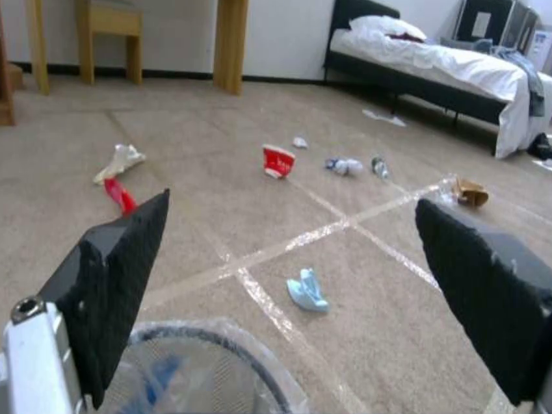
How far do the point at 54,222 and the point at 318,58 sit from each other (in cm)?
334.6

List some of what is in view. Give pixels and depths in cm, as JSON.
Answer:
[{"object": "liner", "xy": [203, 372], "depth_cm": 35.2}]

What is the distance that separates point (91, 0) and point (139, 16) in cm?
29.7

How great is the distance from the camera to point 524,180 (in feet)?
7.325

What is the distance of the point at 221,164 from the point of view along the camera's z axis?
1.467 meters

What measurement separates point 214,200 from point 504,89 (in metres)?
2.543

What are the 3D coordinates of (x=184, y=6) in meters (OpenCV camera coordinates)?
(-0.746, -1.230, 2.585)

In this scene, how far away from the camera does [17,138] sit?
128.3 centimetres

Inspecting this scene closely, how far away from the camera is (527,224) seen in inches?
63.29

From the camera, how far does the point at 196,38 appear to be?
272.5 centimetres

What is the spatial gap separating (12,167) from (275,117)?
1565 millimetres

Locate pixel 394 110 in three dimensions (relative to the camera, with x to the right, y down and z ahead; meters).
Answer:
(1.283, -0.779, 3.473)

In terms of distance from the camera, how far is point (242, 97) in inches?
101.98

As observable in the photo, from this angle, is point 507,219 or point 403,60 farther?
point 403,60

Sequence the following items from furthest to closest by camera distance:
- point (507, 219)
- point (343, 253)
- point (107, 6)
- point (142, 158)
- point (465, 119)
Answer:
point (465, 119) > point (107, 6) > point (507, 219) > point (142, 158) > point (343, 253)

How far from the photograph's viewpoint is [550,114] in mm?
3354

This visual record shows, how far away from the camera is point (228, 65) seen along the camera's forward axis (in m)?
2.624

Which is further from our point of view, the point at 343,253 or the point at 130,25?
the point at 130,25
